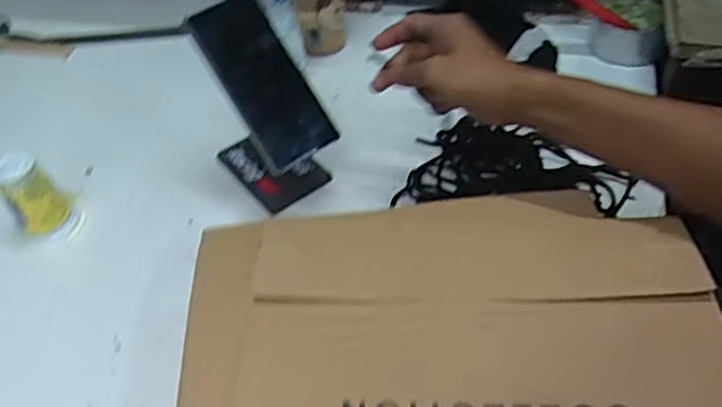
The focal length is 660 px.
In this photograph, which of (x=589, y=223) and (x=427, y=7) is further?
(x=427, y=7)

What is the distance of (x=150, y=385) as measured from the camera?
21.65 inches

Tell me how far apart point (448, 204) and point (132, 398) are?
12.03 inches

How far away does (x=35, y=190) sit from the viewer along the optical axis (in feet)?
2.049

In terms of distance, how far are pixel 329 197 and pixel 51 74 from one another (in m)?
0.470

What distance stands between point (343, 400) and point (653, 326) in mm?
218

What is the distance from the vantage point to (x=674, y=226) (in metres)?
0.506

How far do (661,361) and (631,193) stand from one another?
0.224 m

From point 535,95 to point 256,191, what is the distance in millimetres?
310

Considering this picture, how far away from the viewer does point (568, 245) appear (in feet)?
1.652

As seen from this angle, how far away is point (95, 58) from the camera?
90.8 centimetres

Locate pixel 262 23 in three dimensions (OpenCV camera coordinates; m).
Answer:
(-0.091, -0.167, 0.599)

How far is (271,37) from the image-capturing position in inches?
23.57

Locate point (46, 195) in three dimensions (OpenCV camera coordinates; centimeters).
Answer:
(-30.8, -0.8, 63.6)

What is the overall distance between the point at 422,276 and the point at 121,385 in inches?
10.73

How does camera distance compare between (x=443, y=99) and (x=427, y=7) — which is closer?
(x=443, y=99)

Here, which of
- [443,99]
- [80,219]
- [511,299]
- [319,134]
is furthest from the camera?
[80,219]

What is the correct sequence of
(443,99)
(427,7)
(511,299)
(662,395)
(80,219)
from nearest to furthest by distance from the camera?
(662,395) → (511,299) → (443,99) → (80,219) → (427,7)

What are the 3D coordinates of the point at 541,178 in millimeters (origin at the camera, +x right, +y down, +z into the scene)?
(177, -25, 646)

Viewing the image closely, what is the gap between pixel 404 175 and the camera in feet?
2.229

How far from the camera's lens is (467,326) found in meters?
0.477

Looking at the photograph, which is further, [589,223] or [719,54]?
[719,54]

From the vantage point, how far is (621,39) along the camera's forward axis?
78.8 cm
